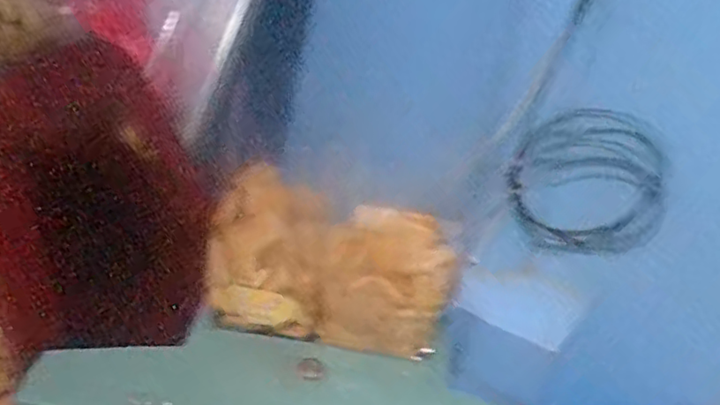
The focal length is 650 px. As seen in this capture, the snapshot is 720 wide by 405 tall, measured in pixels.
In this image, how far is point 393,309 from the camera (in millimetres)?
503

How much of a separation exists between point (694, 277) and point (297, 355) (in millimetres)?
667

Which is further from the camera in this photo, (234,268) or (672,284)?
(672,284)

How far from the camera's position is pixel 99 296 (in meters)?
0.92

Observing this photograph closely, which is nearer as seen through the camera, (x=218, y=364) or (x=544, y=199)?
(x=218, y=364)

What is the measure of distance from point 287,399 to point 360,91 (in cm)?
56.1

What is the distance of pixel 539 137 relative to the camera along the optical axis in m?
0.85

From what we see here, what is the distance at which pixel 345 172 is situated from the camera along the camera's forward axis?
1011mm

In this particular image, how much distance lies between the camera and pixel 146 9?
772mm

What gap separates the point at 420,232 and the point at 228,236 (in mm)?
155

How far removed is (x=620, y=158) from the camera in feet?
2.87

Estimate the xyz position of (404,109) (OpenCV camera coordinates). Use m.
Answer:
(0.066, -0.140, 1.001)

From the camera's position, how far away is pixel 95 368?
51.7 centimetres

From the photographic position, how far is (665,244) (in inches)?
37.06

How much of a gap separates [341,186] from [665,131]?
0.46 m

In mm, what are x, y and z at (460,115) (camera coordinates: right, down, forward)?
(150, -132, 1008)

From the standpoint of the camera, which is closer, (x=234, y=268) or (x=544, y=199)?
(x=234, y=268)

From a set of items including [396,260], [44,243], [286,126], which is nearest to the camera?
[396,260]

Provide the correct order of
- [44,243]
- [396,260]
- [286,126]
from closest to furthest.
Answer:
1. [396,260]
2. [44,243]
3. [286,126]

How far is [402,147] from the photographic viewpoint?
3.359ft

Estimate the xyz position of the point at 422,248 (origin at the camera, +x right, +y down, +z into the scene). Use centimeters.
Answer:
(4.6, 3.5, 50.1)

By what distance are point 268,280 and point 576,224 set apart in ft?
1.83

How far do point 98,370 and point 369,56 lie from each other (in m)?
0.59
